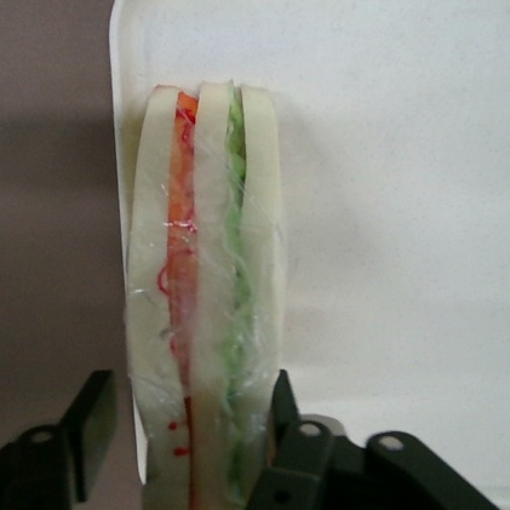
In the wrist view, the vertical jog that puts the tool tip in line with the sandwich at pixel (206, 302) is 1.6 in up.
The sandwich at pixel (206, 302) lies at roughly 5.0 in from the camera.
